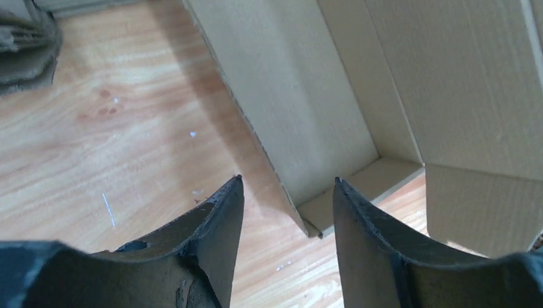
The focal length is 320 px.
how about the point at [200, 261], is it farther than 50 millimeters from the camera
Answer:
Yes.
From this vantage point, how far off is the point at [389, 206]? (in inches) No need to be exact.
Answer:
Around 11 inches.
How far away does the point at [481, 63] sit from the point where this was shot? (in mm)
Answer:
Around 144 millimeters.
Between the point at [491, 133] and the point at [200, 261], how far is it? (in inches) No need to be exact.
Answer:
Around 6 inches.
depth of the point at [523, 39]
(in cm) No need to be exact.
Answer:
Around 12 centimeters.
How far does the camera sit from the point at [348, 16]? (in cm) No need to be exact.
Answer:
Around 21 centimeters.
